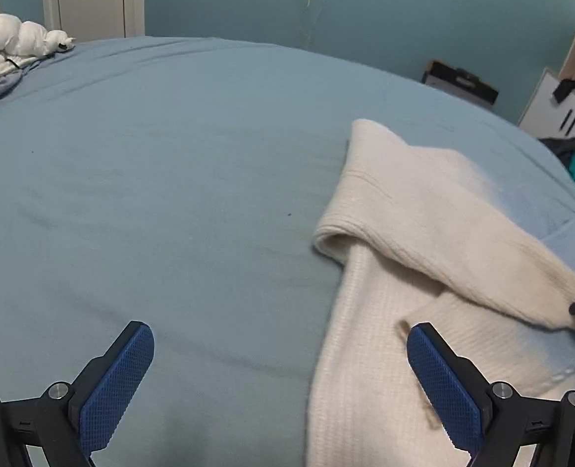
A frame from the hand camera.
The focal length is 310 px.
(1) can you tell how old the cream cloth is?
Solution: No, the photo doesn't show how old the cloth is.
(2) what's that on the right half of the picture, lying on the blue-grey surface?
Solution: It's a cream-coloured piece of fabric, possibly a garment, loosely folded over.
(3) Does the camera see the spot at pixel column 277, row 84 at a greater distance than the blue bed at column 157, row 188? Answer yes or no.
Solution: yes
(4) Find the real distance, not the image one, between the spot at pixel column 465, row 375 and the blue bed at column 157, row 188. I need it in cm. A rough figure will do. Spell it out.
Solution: thirty-five centimetres
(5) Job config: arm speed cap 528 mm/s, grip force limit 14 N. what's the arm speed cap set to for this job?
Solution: 528 mm/s
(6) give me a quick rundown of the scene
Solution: A cream-coloured cloth or garment lies loosely folded on a wide blue-grey surface that looks like a bed. Two black gripper fingers with blue inner pads reach in from the bottom corners. A few other items are partly visible in the background along the top.
